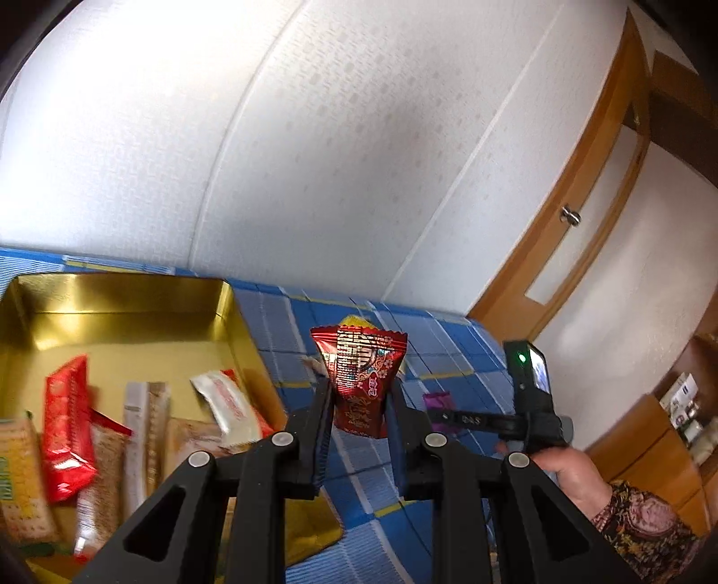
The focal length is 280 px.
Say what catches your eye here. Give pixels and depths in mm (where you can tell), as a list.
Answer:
- red bar (67, 427)
- dark red snack packet (361, 382): 107 mm
- wooden door (575, 234): 841 mm
- gold tin box (135, 310): 231 mm

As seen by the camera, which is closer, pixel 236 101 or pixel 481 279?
pixel 236 101

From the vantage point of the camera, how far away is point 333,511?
0.15 metres

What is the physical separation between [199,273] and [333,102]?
31.7cm

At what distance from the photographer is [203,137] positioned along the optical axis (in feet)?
0.83

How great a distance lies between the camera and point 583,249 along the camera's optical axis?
1.00 meters

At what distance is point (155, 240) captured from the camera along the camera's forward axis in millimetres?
307

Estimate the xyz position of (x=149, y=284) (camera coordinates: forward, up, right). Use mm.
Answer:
(228, 30, -219)

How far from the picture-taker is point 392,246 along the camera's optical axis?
1.706ft

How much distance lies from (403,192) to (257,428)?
0.42m

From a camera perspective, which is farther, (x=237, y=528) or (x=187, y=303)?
(x=187, y=303)

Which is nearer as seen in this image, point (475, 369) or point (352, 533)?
point (352, 533)

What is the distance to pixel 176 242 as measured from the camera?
327mm

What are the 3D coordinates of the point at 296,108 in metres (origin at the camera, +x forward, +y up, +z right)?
(0.280, 0.267, -0.079)

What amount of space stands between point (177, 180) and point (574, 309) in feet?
5.77

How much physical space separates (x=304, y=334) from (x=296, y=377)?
0.253 ft

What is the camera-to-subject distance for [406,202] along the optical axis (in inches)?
18.14

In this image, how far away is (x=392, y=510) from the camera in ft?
0.69
